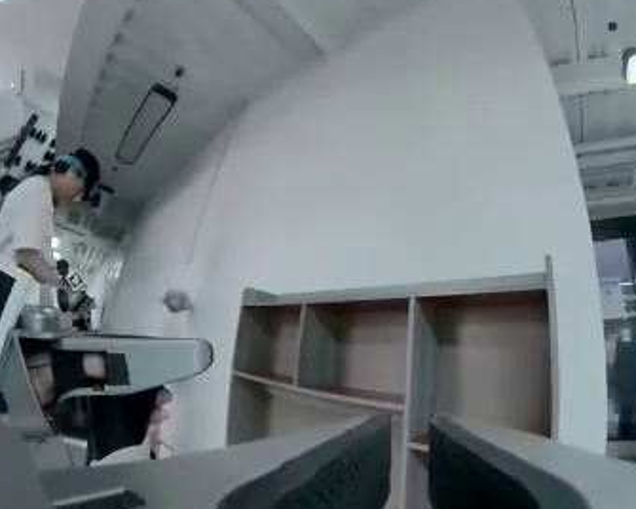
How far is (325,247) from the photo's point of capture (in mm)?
964

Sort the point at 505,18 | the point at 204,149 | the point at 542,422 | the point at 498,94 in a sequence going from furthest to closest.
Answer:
the point at 204,149 → the point at 505,18 → the point at 498,94 → the point at 542,422

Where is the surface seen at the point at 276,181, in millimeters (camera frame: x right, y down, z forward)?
(-201, -340, 1378)

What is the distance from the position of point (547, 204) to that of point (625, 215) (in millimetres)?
3190

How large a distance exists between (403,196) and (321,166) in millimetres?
459

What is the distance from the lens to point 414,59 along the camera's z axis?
1.019 metres

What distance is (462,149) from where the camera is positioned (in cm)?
71.2

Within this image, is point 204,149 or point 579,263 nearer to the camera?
point 579,263

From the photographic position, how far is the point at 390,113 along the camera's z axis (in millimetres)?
985

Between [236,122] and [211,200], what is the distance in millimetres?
753

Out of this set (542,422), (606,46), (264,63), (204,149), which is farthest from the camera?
(204,149)

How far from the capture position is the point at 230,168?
6.230 feet

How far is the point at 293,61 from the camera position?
1.874 metres

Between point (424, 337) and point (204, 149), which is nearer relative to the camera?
point (424, 337)

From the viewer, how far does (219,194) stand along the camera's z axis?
1867 mm

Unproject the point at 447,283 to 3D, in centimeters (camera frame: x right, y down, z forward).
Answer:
(29.7, 6.8, 61.7)

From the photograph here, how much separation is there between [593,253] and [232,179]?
1.809 metres

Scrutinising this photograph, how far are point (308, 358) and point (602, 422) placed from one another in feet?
2.196

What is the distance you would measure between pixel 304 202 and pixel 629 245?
3.480m

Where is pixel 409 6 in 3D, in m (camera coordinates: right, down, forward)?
(0.394, -1.372, 1.259)

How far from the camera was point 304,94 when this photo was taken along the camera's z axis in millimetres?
1573

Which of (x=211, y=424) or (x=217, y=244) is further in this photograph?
(x=217, y=244)

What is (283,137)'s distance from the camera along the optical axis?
151.1 centimetres
